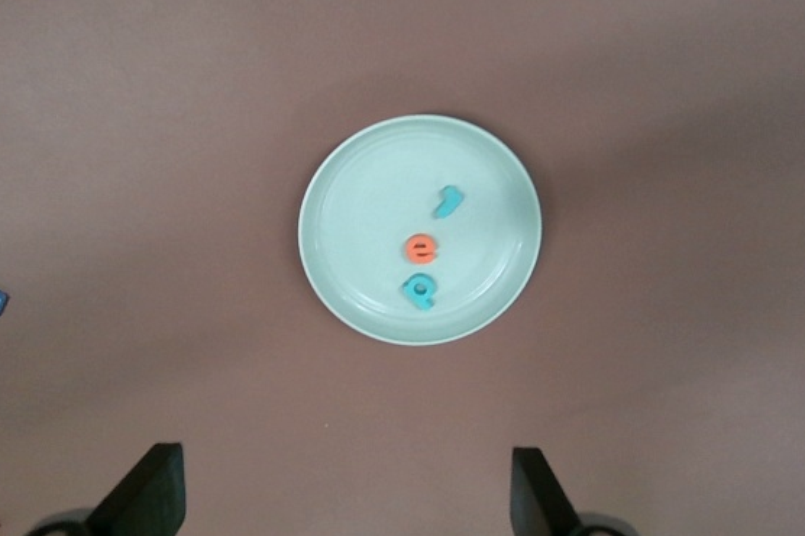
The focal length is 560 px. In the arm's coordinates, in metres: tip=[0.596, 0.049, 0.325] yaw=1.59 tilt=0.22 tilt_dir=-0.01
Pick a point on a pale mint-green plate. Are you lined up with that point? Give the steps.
Pale mint-green plate: at (372, 196)
Where the gripper would land: (375, 201)
Gap right in the picture ≈ -0.002 m
Gap up in the picture ≈ 0.004 m
Picture right, in the arm's axes = (cos(yaw), sin(yaw)) = (cos(1.59), sin(1.59)) = (-0.019, 1.000)
Picture up, in the arm's axes = (-sin(yaw), cos(yaw)) = (-1.000, -0.019)
Move = gap right × picture right + gap up × picture up = -0.002 × (-0.019, 1.000) + 0.004 × (-1.000, -0.019) = (-0.004, -0.002) m
Target = tip + move = (0.596, 0.049) + (-0.004, -0.002) = (0.592, 0.047) m
Distance to move = √((-0.004)² + (-0.002)²) = 0.004 m
Lined up (within 0.02 m)? 0.004 < 0.02, so yes
